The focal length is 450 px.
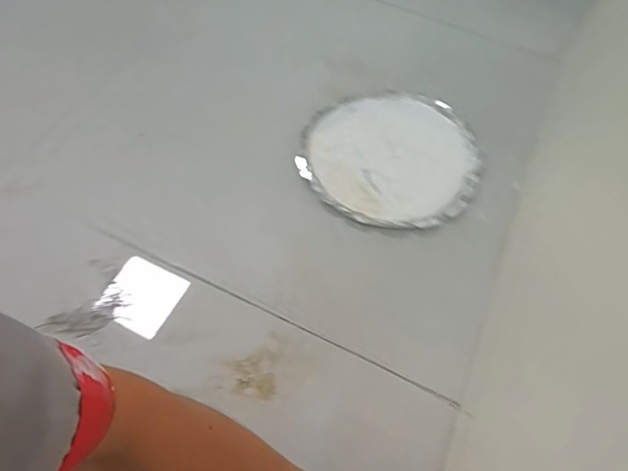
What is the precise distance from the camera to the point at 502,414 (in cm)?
56.2

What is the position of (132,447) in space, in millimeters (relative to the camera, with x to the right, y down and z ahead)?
(-110, 128, 275)

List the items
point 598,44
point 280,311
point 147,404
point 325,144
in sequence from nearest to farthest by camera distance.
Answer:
1. point 147,404
2. point 280,311
3. point 325,144
4. point 598,44

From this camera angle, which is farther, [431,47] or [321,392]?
[431,47]

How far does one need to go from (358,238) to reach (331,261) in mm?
61

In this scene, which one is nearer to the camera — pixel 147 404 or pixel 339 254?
pixel 147 404

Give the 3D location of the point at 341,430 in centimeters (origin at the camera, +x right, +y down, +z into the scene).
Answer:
(3.5, 24.7, 57.7)

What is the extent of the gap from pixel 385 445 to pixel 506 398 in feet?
0.536

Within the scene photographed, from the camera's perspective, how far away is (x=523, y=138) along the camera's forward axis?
0.989m

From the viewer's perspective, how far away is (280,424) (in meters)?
0.573

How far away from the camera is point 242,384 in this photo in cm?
59.4

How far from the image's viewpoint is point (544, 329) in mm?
612

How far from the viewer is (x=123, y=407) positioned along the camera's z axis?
0.271 metres

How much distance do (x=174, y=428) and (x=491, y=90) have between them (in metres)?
1.015

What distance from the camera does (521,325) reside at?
631 millimetres

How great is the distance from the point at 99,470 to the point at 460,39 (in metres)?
1.113

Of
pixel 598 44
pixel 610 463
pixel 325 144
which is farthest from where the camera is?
pixel 598 44

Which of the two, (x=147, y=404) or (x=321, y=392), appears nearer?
(x=147, y=404)

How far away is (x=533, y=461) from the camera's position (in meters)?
0.517

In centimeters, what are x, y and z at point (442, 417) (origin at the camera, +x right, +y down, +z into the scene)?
(16.4, 23.2, 58.1)

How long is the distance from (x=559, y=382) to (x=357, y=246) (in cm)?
32.5

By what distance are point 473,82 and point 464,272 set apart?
557mm

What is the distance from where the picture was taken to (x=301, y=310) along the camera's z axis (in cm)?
66.3
